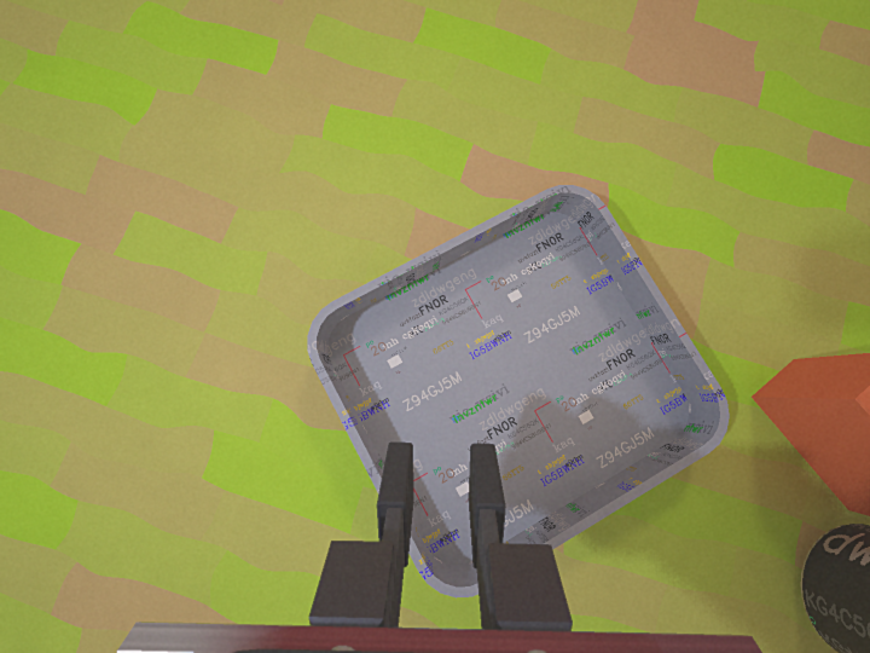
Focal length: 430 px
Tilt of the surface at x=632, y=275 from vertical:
1°
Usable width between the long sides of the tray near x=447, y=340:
14.1 cm
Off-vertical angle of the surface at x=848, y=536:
0°
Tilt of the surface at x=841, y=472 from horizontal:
90°
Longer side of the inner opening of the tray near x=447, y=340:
15.8 cm
